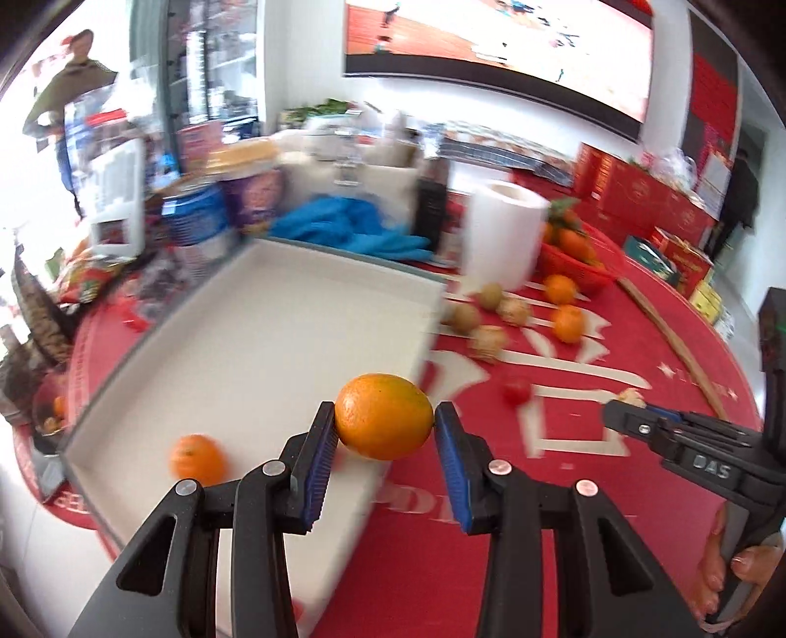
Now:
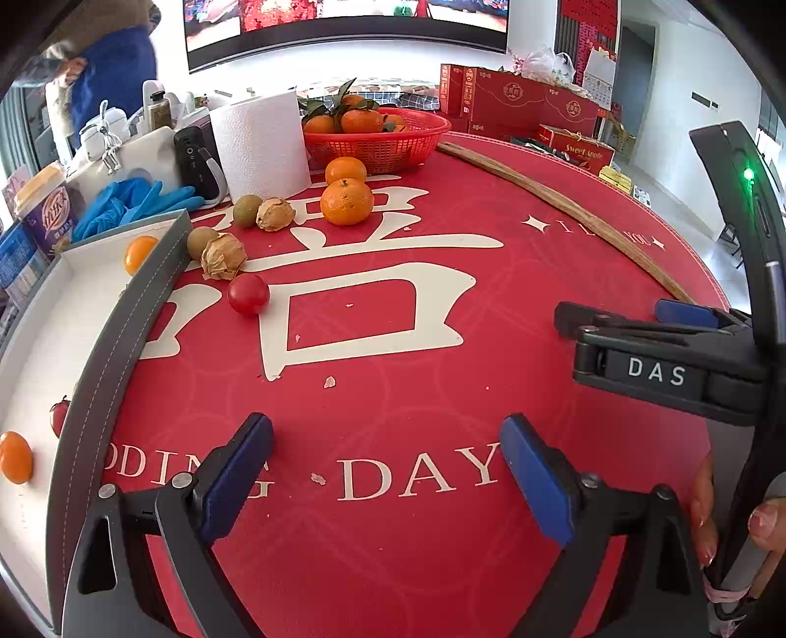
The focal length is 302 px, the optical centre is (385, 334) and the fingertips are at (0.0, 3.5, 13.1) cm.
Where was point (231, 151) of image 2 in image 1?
[492, 238]
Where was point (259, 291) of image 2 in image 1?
[531, 391]
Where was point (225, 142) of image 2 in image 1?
[489, 228]
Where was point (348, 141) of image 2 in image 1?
[568, 261]
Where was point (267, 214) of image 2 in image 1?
[516, 312]
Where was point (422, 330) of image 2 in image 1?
[609, 442]
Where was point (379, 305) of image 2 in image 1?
[589, 420]
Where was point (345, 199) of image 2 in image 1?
[575, 327]
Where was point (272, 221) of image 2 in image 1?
[519, 320]
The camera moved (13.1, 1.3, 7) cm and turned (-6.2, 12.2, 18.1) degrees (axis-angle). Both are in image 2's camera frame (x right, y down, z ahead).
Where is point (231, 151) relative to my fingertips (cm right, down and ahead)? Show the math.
Match in image 1: (492, 238)
Lens distortion: too large to triangulate
Estimated depth ≈ 19.3 cm
Right of the camera ≈ -12.9 cm
Down from the camera ≈ -15.3 cm
From the fingertips = (right, down, depth) - fingertips = (-12.9, -15.3, 19.3) - (0.0, 3.5, 13.1) = (-12.9, -18.8, 6.2) cm
Between the fingers? no
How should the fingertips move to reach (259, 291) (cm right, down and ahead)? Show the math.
Match in image 1: (531, 391)
Lens distortion: too large to triangulate
Estimated depth ≈ 14.7 cm
Right of the camera ≈ -6.6 cm
Down from the camera ≈ -2.3 cm
From the fingertips = (right, down, depth) - fingertips = (-6.6, -2.3, 14.7) - (0.0, 3.5, 13.1) = (-6.6, -5.8, 1.6) cm
Between the fingers? no
